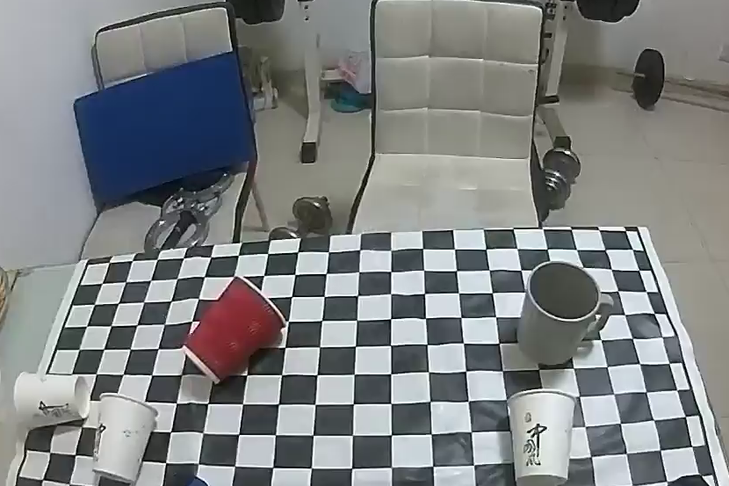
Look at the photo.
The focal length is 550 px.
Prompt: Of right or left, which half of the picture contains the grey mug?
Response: right

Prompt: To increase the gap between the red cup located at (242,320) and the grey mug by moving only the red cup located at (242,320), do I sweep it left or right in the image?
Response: left

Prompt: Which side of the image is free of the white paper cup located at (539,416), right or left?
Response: left

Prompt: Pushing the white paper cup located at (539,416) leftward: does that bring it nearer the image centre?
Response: yes

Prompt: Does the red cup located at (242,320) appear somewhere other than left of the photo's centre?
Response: no

